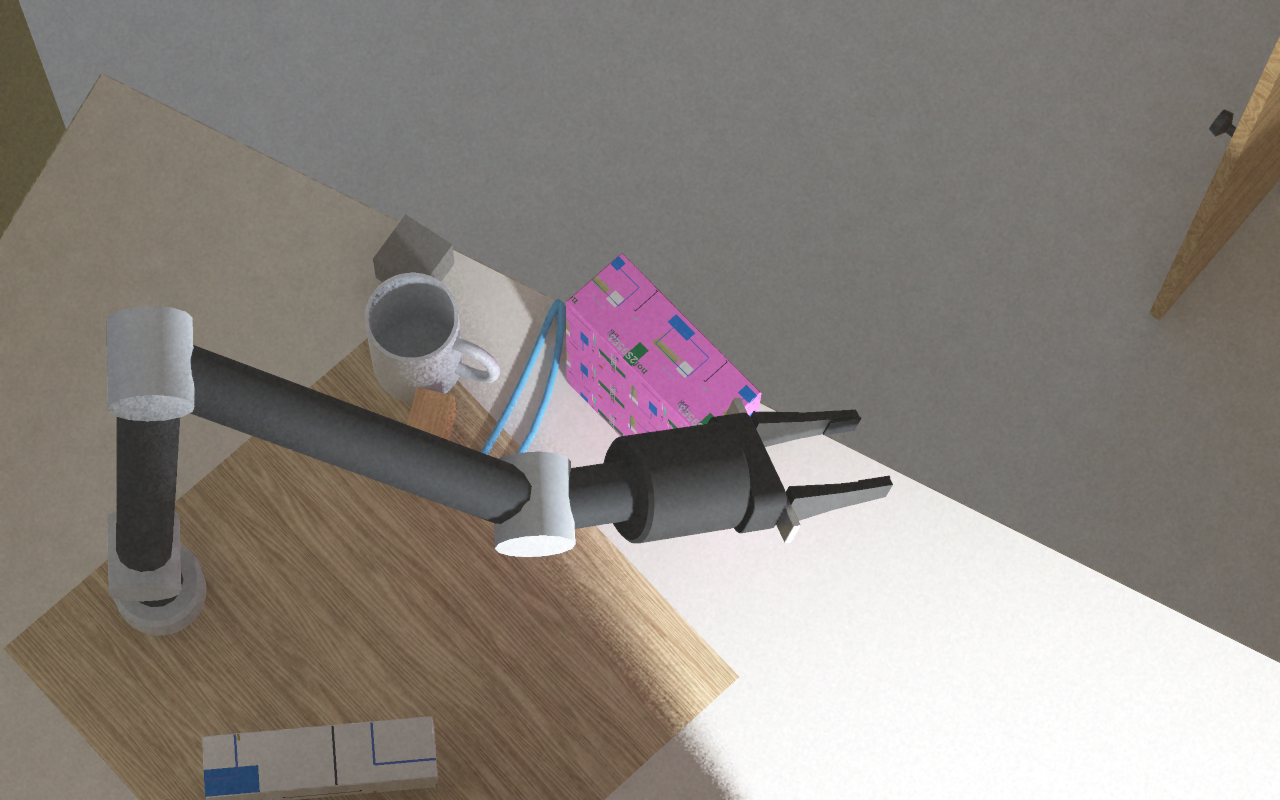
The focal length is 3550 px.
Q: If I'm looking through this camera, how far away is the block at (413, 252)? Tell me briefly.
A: The depth of the block at (413, 252) is 280 centimeters.
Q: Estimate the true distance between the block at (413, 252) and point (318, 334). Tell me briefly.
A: A string stretched from the block at (413, 252) to point (318, 334) would measure 10 centimeters.
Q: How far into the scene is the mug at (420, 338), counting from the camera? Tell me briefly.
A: Relative to the camera, the mug at (420, 338) sits at a depth of 282 centimeters.
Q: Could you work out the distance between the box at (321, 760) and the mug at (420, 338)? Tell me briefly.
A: The distance separating the box at (321, 760) and the mug at (420, 338) is roughly 36 centimeters.
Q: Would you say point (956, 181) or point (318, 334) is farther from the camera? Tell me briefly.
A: Measured from the camera, the farther of point (956, 181) and point (318, 334) is point (956, 181).
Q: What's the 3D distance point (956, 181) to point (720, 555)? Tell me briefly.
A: Measured in 3D, the distance from point (956, 181) to point (720, 555) is 112 centimeters.
